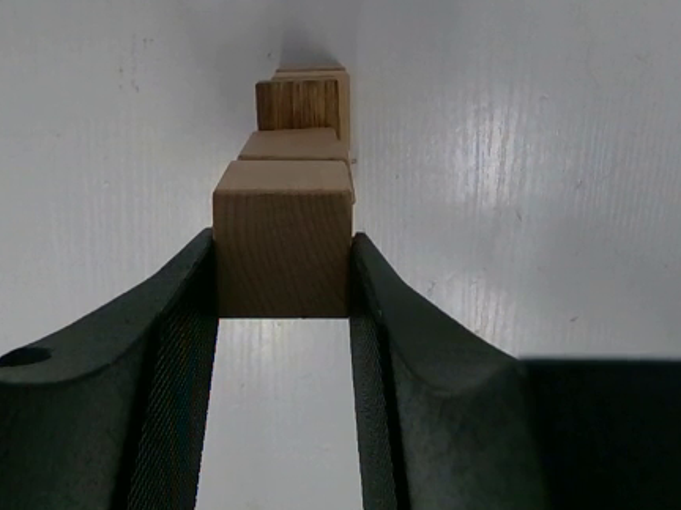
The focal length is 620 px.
Operator: Before the grasp: does the plain wooden cube at pixel [282, 213] fit within a 3 inches grip aperture? Reply YES or NO.
Robot: YES
Operator: Tell me the distance from the viewpoint to the plain wooden cube at pixel [282, 213]. A rough figure will do. Tell me briefly.
Robot: 5 inches.
